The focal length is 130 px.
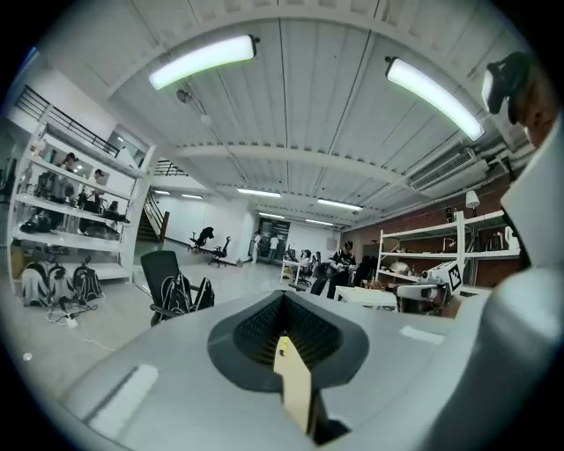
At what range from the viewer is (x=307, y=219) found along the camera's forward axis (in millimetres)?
5183

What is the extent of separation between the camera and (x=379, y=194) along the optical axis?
8.918 feet

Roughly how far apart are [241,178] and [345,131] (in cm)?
298.6

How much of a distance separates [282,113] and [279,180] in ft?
6.572

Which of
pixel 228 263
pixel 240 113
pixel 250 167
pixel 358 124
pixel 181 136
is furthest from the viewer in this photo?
pixel 228 263

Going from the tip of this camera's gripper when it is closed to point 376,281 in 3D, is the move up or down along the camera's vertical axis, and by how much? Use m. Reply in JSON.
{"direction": "down", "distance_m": 1.294}

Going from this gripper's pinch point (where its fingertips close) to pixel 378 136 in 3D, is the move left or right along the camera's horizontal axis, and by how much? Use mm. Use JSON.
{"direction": "right", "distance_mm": 1341}

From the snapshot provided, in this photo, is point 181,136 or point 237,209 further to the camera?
point 237,209

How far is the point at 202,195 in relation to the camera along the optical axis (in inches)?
198.06

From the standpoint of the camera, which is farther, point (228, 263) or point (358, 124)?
point (228, 263)

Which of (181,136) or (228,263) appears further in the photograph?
(228,263)

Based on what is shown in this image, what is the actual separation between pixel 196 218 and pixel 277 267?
156.04 inches

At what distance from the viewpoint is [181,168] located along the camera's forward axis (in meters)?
2.859

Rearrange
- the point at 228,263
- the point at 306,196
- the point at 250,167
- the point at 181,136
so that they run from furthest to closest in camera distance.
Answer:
the point at 228,263
the point at 306,196
the point at 250,167
the point at 181,136

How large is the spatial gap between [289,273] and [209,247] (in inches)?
133.24

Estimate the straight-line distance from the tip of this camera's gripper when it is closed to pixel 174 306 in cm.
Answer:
110.6

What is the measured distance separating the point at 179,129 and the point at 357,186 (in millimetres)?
3952

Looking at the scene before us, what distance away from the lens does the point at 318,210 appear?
4898 millimetres

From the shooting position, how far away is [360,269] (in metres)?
3.286

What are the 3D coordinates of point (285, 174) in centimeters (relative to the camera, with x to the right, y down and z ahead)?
(13.4, -119.6, 310.6)

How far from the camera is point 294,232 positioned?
17.154 feet

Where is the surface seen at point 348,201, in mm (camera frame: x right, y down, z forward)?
(2090, -702, 3791)

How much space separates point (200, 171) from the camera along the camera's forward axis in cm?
347.9

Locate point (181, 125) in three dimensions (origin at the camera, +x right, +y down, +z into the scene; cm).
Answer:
(-175.8, -176.7, 171.9)

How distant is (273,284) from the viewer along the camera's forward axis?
3.713 meters

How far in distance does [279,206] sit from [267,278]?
2.738 m

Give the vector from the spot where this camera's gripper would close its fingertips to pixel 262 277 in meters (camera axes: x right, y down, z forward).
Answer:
(-0.624, 1.740, 4.179)
